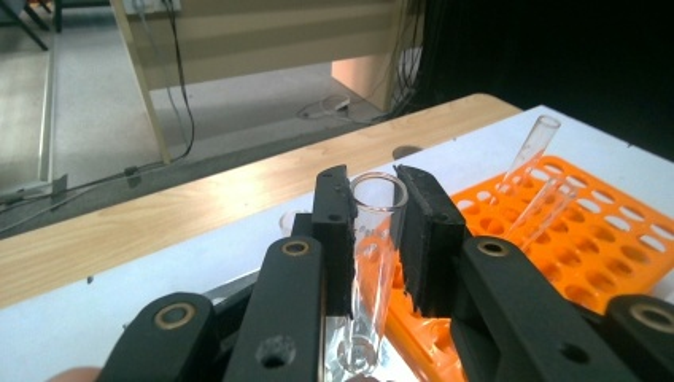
Query: is the point at 134,253 closer than 50cm to the camera
Yes or no?
Result: yes
Query: Would the point at 143,148 be more than 70cm from the camera in this shot? Yes or no?
Result: yes
Query: Find the distance between the point at 158,35 and the camera. [centimetres] No need to be exact.
Result: around 119cm
Query: I'm wondering how far the point at 306,54 is from the point at 158,35. [centimetres] No need to be exact.
Result: around 60cm
Query: Depth-wise, which is further back, the point at 598,107 or the point at 199,159?
Result: the point at 199,159
Query: Work out how much farther the point at 306,54 lies from the camera than the point at 649,131 does. [centimetres] No need to be exact.
Result: around 65cm
Query: Length of the straight line joining the point at 649,131 and the point at 143,148? [centimetres] No need to be exact.
Result: around 185cm
Query: Can you estimate how far the point at 598,107 is from the point at 199,159? [centimetres] No need to be exact.
Result: around 147cm
